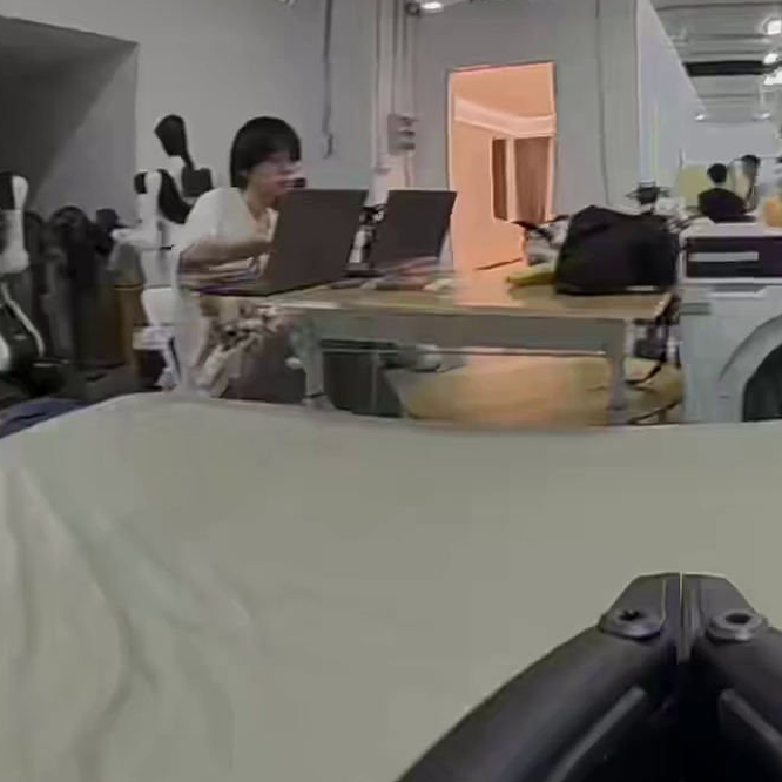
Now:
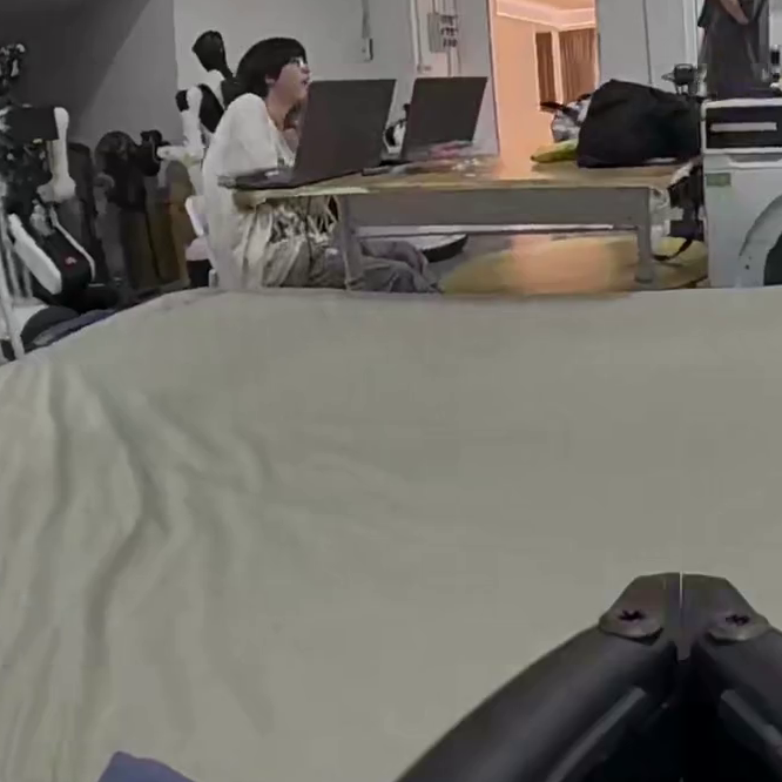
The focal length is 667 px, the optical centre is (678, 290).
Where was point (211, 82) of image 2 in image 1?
[172, 168]
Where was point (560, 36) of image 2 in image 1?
[515, 144]
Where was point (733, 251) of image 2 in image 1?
[710, 381]
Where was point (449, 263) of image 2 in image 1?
[407, 383]
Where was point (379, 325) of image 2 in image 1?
[357, 456]
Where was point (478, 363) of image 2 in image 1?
[472, 507]
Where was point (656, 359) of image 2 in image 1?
[660, 506]
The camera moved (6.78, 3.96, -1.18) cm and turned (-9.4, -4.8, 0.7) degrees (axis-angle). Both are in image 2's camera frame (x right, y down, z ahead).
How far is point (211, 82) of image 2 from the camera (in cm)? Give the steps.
Same point in image 1: (172, 168)
Lens distortion: too large to triangulate
Depth ≈ 307.3 cm
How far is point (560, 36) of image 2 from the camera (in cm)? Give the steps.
Same point in image 1: (515, 144)
Lens distortion: too large to triangulate
Depth ≈ 624.9 cm
